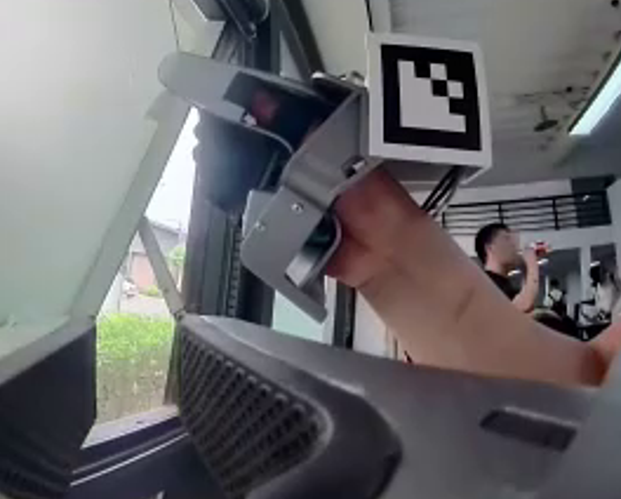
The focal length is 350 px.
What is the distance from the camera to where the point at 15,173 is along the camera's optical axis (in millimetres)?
375

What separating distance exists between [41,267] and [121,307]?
17.8cm

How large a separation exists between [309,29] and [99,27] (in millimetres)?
1592

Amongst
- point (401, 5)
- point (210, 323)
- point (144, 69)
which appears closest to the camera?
point (210, 323)

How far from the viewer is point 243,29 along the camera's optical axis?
2.157 feet

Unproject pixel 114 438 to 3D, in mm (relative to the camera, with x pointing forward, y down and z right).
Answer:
(322, 206, -175)

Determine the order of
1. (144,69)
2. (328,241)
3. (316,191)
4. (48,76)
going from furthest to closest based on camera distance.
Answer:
(144,69) → (48,76) → (328,241) → (316,191)

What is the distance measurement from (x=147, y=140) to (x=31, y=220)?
28.7 centimetres

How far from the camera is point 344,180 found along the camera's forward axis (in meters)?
0.175

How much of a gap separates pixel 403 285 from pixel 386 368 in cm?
13.9

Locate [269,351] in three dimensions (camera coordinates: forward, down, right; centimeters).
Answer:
(9.6, 2.6, -0.9)

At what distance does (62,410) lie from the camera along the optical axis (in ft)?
0.276

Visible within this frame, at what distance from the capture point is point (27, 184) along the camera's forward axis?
403 mm

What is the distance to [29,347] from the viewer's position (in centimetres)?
7.2

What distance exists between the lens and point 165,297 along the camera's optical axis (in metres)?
0.605

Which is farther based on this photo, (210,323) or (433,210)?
(433,210)

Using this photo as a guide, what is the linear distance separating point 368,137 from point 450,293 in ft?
0.351

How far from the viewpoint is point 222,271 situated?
59.2 centimetres

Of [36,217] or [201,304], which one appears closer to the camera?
[36,217]

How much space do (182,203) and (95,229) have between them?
0.178 metres

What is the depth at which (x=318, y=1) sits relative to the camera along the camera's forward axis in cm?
154.6

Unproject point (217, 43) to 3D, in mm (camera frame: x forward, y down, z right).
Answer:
(654, -429, -166)

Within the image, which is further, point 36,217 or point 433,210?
point 36,217
